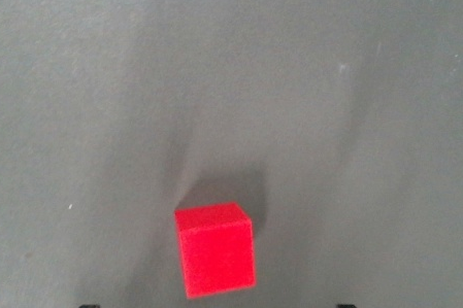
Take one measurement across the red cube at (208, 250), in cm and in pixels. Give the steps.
Real size ≈ 3.2 cm
Opposite edges: (181, 254), (251, 244)
Size in pixels = √((251 - 181)² + (254 - 244)²) = 71 px
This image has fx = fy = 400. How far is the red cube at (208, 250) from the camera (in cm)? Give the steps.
Depth = focal length × real size / size in pixels = 400 × 3.2 / 71 = 18.0 cm
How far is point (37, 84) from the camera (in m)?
0.19
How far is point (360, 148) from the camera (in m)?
0.23
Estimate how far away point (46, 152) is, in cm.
19.3
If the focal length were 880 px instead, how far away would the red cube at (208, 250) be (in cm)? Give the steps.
Depth = focal length × real size / size in pixels = 880 × 3.2 / 71 = 39.7 cm
